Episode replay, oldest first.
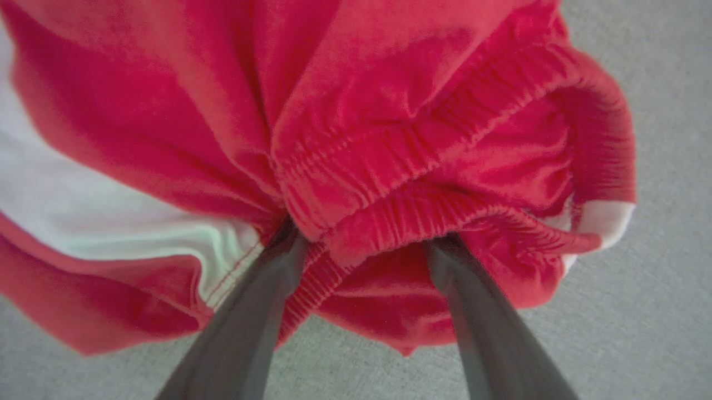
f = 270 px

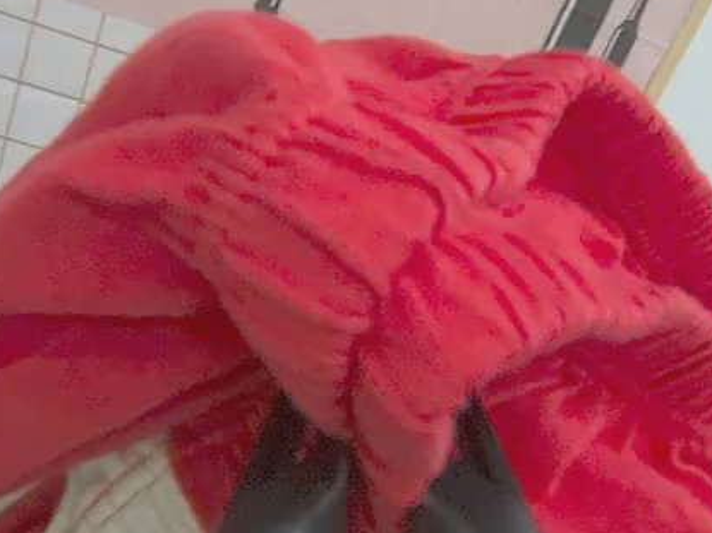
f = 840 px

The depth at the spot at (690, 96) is 41.7 in.
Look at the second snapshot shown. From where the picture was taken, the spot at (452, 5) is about 29.6 in away.
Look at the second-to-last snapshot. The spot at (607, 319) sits 5.0 in from the camera.
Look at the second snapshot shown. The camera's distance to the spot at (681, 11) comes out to 31.7 in.
